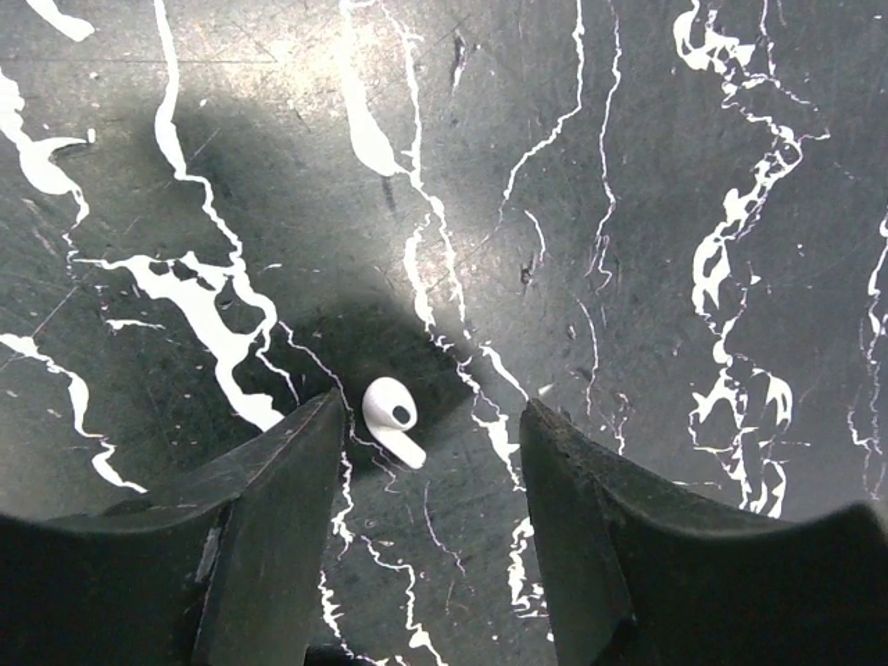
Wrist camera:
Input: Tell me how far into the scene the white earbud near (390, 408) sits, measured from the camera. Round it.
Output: 0.16 m
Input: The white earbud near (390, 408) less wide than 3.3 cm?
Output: yes
